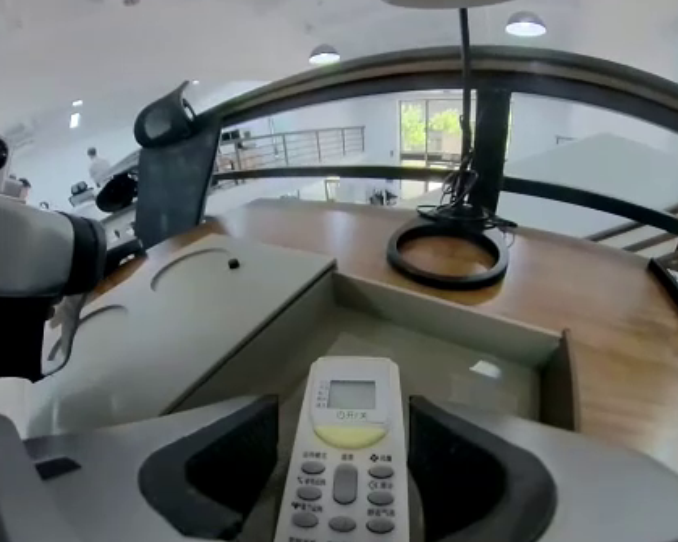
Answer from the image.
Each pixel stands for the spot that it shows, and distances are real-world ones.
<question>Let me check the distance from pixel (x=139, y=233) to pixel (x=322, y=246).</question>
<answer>Around 834 mm</answer>
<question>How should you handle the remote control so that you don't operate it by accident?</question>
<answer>Grip it by its sides, avoiding the buttons.</answer>
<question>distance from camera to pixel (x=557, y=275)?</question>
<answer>Around 225 mm</answer>
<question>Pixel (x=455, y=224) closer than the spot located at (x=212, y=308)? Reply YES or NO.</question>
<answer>NO</answer>
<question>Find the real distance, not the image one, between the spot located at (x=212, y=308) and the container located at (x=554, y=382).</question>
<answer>Around 223 mm</answer>
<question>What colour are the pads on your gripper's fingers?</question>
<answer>Black</answer>
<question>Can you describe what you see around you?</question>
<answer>My gripper is holding a remote control over an open, pale box-like compartment beside a wooden surface. A black ring-shaped base with a pole and cables stands on the wood. Behind it are railings, hanging lamps and a bright window in a large white-walled room.</answer>
